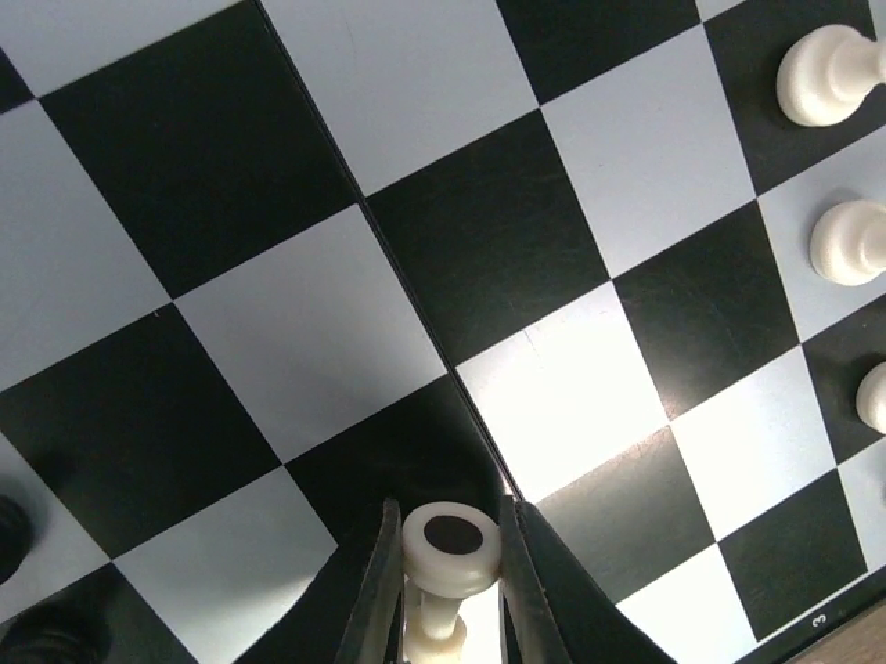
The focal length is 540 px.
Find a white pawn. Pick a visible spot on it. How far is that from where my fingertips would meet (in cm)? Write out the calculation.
Where the fingertips would meet: at (452, 534), depth ≈ 9.5 cm
White pawn: at (847, 252), depth ≈ 9.8 cm
Ahead = object depth - fingertip depth = 9.8 - 9.5 = 0.3 cm
Right of the fingertips ≈ 7.2 cm
Down from the fingertips ≈ -5.0 cm
Total distance = sqrt(ahead^2 + right^2 + down^2) = sqrt(0.3^2 + 7.2^2 + (-5.0)^2) = 8.8 cm
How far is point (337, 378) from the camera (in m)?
0.089
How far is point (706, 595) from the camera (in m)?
0.117
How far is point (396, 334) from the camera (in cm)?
9.0
